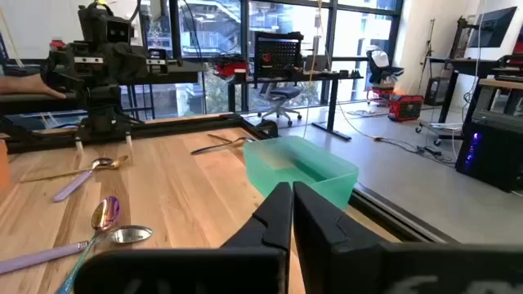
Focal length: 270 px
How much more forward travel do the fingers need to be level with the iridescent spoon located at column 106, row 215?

217 mm

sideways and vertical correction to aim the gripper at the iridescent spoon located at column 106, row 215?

Left: 235 mm; down: 163 mm

